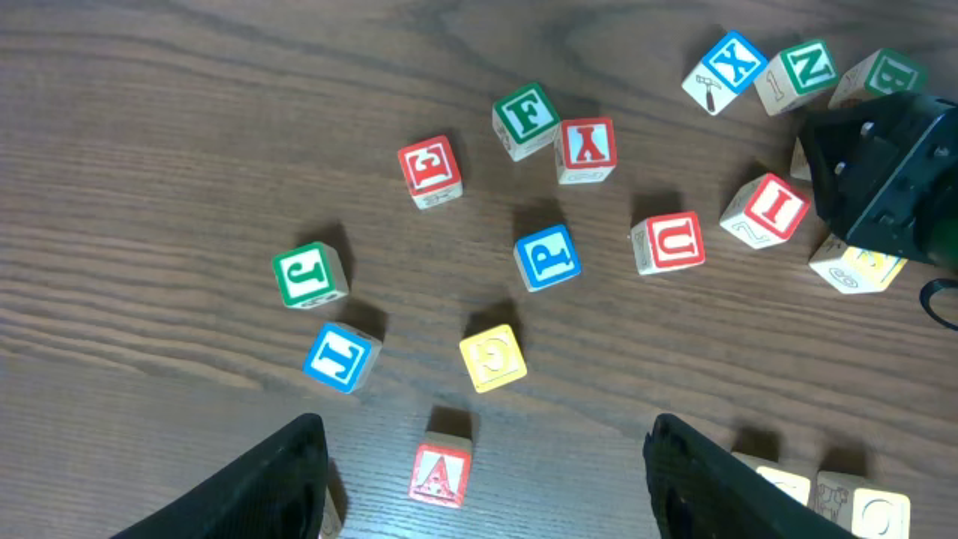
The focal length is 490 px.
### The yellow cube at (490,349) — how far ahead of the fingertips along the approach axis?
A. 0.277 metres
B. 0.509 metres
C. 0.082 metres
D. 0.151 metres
D

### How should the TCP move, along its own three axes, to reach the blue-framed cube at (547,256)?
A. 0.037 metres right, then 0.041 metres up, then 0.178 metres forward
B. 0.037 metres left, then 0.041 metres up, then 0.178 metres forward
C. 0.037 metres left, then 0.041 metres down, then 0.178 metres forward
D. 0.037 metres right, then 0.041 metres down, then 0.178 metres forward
D

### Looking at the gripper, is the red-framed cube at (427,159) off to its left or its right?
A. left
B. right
A

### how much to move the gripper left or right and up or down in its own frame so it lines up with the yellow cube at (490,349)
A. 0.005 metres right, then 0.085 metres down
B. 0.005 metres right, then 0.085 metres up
A

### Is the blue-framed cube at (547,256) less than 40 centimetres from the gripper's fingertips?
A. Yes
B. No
A

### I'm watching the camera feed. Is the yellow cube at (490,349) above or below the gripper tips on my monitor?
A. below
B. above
B

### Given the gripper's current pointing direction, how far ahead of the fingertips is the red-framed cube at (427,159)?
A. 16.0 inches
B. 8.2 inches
B

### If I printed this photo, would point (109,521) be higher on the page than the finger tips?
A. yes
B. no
B

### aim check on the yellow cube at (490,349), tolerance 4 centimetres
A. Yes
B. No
B

